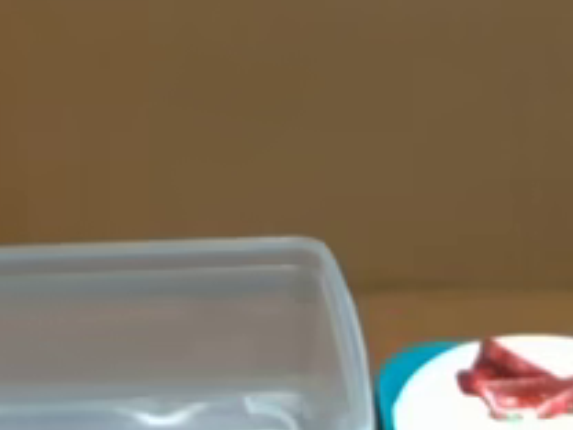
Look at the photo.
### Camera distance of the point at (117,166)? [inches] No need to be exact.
25 inches.

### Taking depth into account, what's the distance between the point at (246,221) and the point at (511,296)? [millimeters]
About 204 millimeters apart.

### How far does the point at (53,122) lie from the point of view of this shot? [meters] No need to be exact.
Approximately 0.62 meters.

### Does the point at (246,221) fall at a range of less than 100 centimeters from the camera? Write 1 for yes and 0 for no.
1

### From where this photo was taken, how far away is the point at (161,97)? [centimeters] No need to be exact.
Depth: 61 centimeters.

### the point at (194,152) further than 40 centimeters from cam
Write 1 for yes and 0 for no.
1

